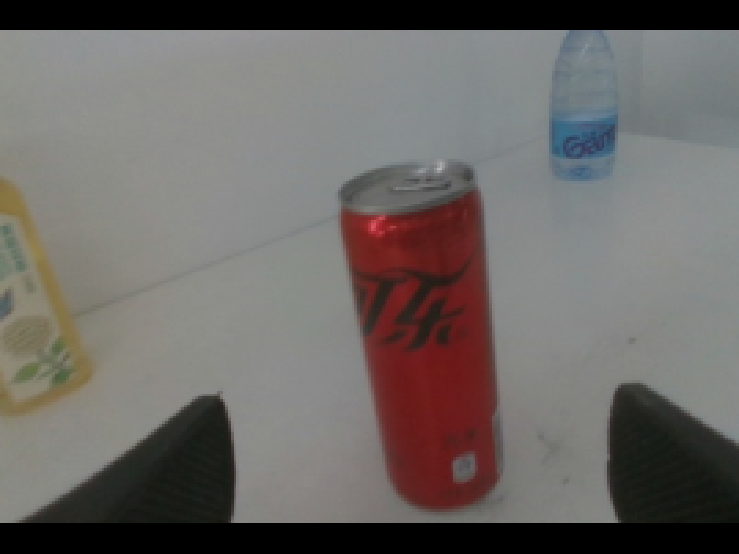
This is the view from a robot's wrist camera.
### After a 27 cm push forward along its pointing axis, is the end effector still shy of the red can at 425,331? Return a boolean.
false

